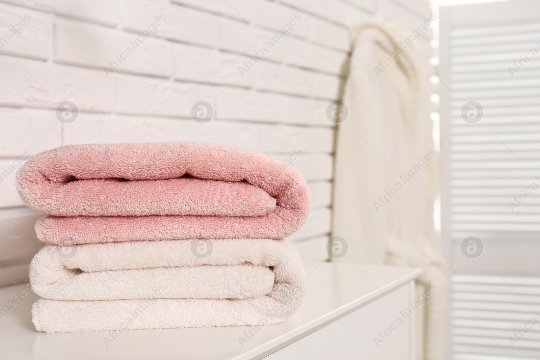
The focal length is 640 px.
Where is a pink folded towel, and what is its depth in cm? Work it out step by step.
Position in the image: (161, 192)
Opposite edges: (19, 190), (308, 195)
Apparent size = √((308 − 19)² + (195 − 190)²) = 289 px
Real size ≈ 33.8 cm
Distance = focal length × real size / apparent size = 640 × 33.8 / 289 = 74.9 cm
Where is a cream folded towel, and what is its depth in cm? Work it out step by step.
Position in the image: (166, 284)
Opposite edges: (32, 288), (304, 280)
Apparent size = √((304 − 32)² + (288 − 280)²) = 272 px
Real size ≈ 32.2 cm
Distance = focal length × real size / apparent size = 640 × 32.2 / 272 = 75.8 cm
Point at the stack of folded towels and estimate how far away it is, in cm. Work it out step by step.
Position in the image: (163, 235)
Opposite edges: (38, 235), (293, 231)
Apparent size = √((293 − 38)² + (235 − 231)²) = 255 px
Real size ≈ 30.0 cm
Distance = focal length × real size / apparent size = 640 × 30.0 / 255 = 75.3 cm
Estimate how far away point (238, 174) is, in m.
0.757
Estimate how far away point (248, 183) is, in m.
0.772
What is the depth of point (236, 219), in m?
0.765
